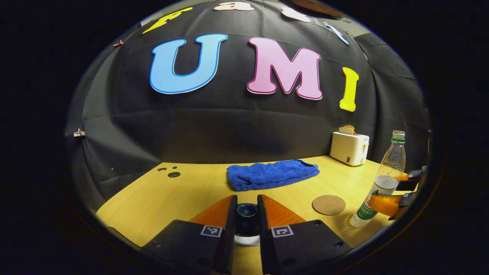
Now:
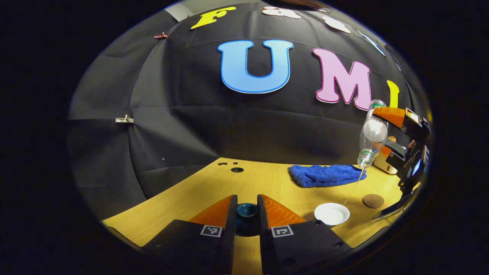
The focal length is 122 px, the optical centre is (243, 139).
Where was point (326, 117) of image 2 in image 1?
[262, 110]
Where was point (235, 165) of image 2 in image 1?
[173, 169]
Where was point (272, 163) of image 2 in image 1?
[213, 164]
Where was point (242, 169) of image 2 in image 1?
[179, 174]
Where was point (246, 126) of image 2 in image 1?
[176, 128]
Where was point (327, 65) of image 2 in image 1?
[264, 53]
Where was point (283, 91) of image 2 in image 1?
[211, 86]
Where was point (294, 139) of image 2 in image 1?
[227, 137]
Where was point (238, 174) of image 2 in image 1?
[174, 179]
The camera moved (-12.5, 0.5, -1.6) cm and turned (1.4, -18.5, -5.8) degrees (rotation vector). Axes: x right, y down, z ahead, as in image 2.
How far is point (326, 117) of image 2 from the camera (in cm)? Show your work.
Same point in image 1: (262, 110)
Lens distortion: too large to triangulate
Estimated depth ≈ 41.4 cm
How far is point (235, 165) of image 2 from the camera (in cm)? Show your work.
Same point in image 1: (173, 169)
Lens distortion: too large to triangulate
Estimated depth ≈ 56.8 cm
